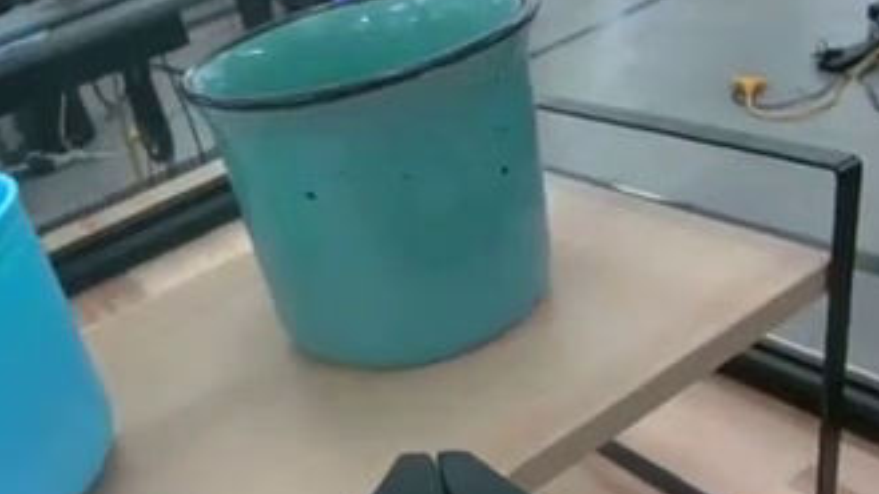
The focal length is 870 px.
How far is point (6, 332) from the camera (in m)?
0.226
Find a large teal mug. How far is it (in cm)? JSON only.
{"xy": [367, 102], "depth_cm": 22.4}
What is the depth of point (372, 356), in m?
0.280
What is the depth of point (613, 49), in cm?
337.0
